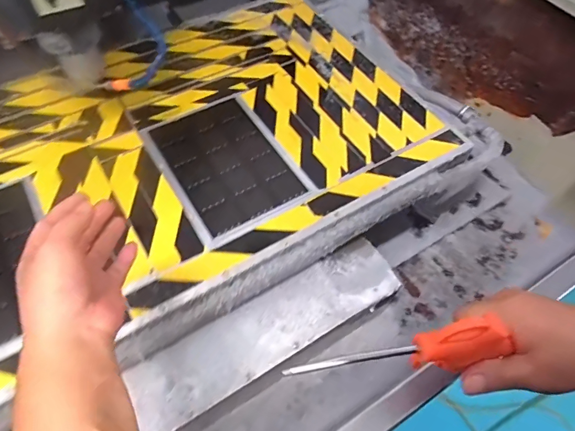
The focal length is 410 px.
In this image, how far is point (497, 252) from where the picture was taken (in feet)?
2.755

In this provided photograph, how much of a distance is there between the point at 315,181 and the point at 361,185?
76 millimetres

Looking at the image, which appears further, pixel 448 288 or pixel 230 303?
pixel 448 288

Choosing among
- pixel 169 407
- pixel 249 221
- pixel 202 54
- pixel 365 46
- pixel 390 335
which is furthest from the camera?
pixel 365 46

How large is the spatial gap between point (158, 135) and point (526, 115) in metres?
0.743

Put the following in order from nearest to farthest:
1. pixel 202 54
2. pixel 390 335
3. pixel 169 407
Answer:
pixel 169 407 < pixel 390 335 < pixel 202 54

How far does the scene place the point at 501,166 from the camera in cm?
93.8

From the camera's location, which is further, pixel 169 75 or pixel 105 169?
pixel 169 75

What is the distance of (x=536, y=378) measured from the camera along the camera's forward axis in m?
0.302

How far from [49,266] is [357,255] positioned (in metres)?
0.473

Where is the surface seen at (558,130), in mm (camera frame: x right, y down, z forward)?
(534, -168, 814)

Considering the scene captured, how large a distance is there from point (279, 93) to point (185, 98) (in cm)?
17.8

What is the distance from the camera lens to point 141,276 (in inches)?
22.98

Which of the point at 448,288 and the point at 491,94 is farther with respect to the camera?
the point at 491,94

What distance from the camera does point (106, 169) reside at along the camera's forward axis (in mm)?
691

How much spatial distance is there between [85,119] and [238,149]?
0.951 ft

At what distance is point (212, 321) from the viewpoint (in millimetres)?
608

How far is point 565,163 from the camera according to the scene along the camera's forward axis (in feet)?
2.710

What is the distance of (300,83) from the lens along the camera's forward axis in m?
0.813

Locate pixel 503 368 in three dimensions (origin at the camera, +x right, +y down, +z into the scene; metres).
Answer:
(0.159, 0.113, 0.304)

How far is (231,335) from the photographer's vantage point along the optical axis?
1.974ft

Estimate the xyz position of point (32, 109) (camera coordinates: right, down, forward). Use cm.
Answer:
(-46.4, -19.3, 75.2)

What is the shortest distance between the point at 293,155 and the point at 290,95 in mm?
149
